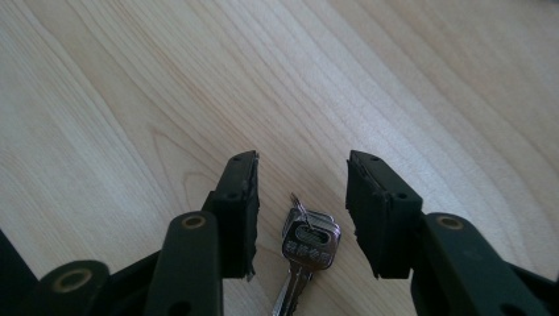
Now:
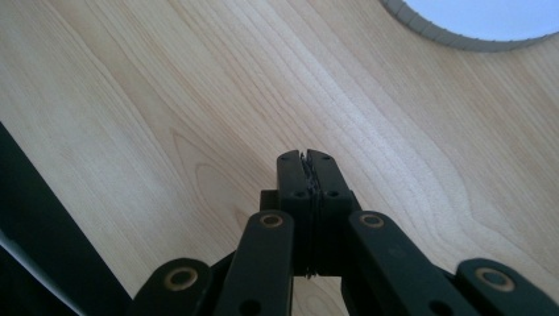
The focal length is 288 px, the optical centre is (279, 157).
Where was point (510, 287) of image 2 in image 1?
on the gripper
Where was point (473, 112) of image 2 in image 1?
out of view
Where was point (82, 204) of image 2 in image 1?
[29, 231]
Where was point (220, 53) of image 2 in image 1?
[215, 19]
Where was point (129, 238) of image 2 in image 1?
hidden
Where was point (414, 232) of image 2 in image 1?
hidden
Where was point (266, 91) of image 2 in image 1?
[280, 69]
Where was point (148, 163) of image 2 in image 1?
[118, 173]
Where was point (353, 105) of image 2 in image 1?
[403, 86]
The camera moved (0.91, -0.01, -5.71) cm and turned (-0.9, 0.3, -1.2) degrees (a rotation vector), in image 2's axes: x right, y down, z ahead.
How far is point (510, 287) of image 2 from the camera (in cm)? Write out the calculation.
Same point in image 1: it moves with the camera, so can't triangulate
Depth by eye ≈ 5.1 cm
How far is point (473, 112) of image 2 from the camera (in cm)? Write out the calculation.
Same point in image 1: out of view, so can't triangulate
Depth by eye ≈ 19.0 cm
